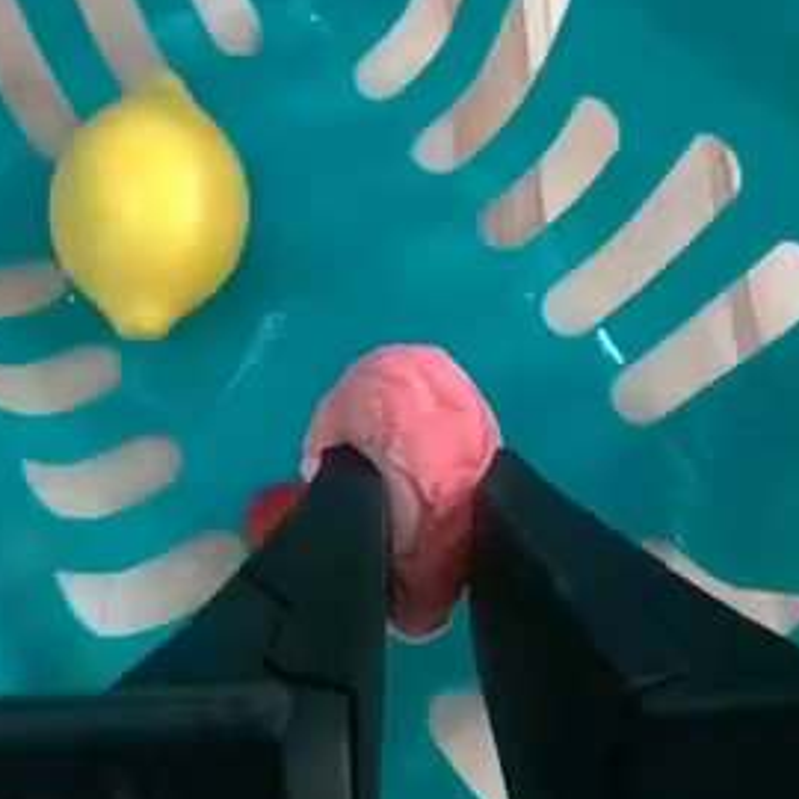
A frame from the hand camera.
Question: Would you mind estimating how wide the yellow fruit at pixel (152,176) is?
Answer: Somewhere near 0.045 meters.

Question: If I'm looking through this camera, how far away is the yellow fruit at pixel (152,176)?
Answer: Approximately 0.201 meters.

